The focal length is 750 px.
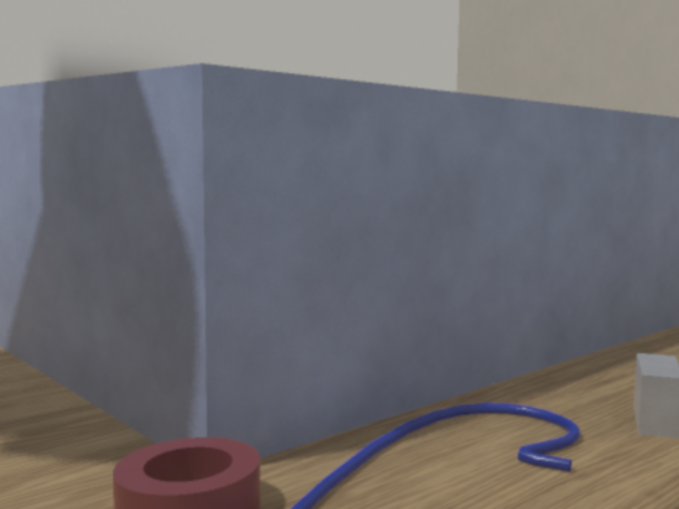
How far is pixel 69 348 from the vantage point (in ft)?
1.447

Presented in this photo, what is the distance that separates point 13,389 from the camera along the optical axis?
1.472 feet

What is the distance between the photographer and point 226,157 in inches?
12.46

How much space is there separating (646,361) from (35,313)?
356 mm

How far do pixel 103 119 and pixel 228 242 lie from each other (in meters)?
0.108

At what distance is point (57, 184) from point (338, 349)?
0.612 ft

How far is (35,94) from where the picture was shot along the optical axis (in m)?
0.450

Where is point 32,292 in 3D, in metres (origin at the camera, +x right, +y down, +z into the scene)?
(-0.181, 0.023, 0.481)

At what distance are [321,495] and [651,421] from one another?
172 millimetres

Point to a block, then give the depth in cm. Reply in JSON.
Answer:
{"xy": [659, 395], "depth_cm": 35.4}

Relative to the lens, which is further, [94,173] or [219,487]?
[94,173]

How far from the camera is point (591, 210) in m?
0.491

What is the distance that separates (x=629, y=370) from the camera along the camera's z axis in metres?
0.468

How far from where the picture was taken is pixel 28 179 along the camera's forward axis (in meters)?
0.470

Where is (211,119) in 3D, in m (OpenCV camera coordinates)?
(-0.050, -0.054, 0.311)

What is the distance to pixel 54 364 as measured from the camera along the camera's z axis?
0.461 metres
